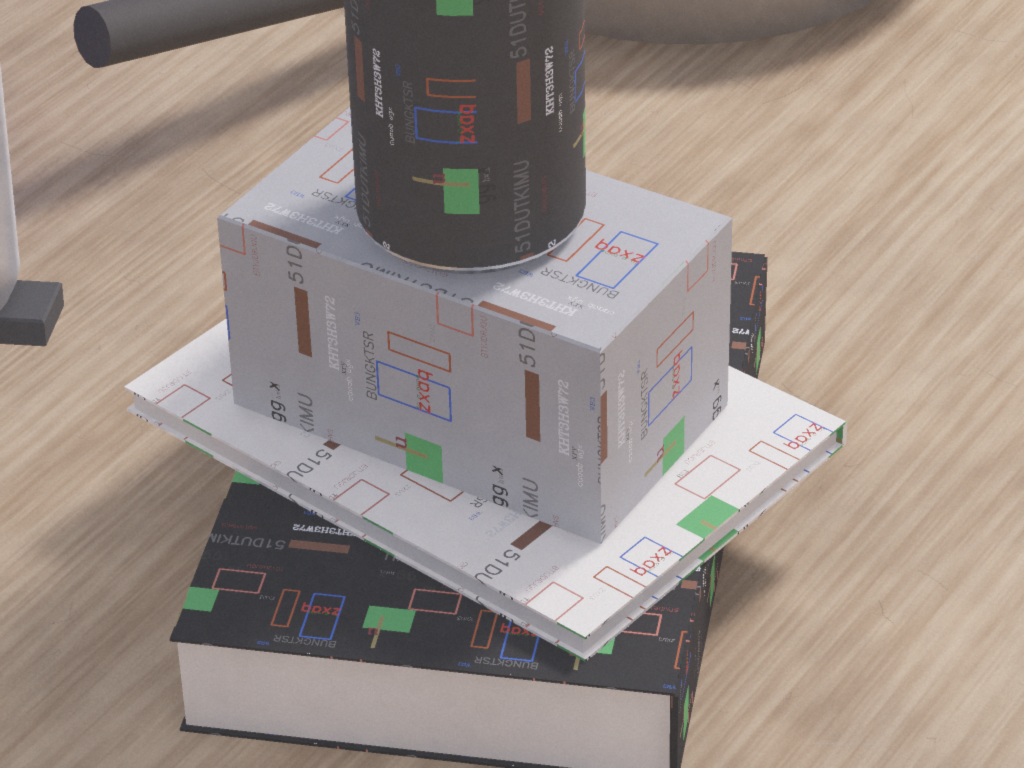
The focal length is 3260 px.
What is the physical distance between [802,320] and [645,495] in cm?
16.3

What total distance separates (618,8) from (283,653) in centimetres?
38.4

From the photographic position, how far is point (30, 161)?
1176 mm

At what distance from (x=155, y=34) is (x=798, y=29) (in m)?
0.257

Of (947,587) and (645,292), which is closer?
(645,292)

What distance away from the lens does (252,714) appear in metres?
0.932

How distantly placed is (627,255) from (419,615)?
118mm

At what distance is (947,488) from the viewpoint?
1019mm

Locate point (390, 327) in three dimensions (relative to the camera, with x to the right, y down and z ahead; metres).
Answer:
(-0.035, -0.016, 0.929)

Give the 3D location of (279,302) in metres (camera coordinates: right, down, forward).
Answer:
(-0.068, -0.024, 0.949)

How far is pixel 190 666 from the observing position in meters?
0.925

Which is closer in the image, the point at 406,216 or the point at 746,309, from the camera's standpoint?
the point at 406,216

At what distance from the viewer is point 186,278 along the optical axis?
111.6cm

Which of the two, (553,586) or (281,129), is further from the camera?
(281,129)

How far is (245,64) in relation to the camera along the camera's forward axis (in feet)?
4.019

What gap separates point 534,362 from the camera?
0.904 metres

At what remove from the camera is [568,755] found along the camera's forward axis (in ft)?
3.017
